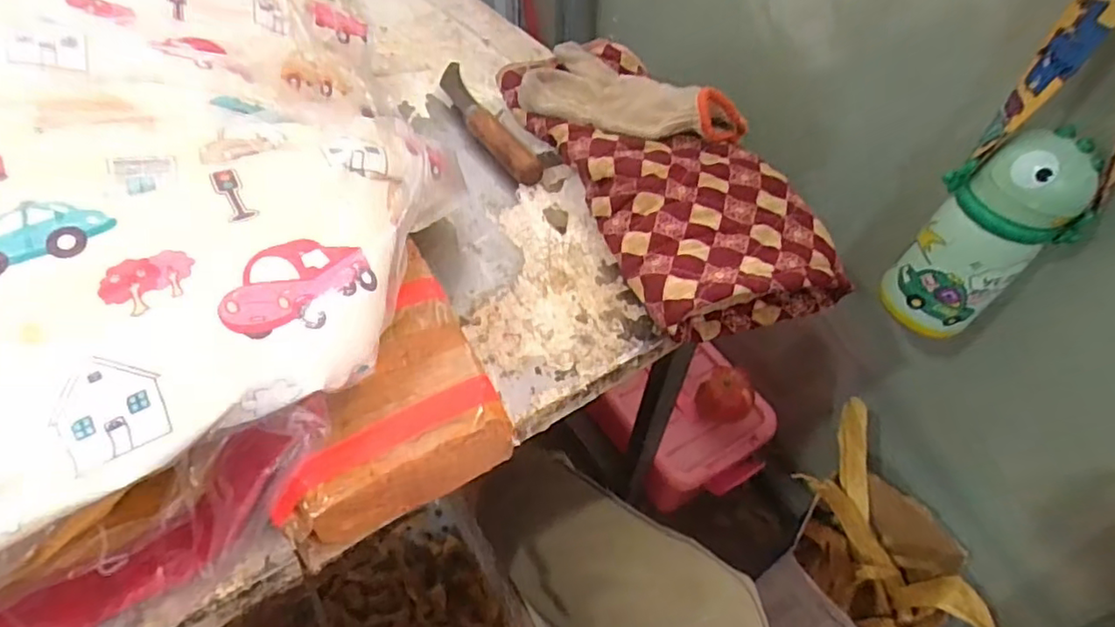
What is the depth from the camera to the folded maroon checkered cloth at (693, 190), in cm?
51.1
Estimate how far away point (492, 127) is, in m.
0.566
